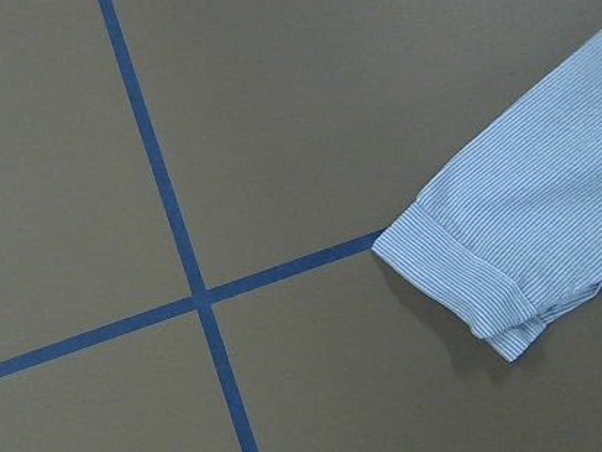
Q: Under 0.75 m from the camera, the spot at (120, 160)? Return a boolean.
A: True
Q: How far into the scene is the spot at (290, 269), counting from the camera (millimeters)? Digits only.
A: 458
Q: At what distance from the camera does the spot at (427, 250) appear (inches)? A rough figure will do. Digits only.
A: 18
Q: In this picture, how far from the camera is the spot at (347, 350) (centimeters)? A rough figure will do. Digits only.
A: 44
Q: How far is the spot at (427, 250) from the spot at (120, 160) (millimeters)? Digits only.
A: 221
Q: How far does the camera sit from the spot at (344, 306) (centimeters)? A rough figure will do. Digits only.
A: 45
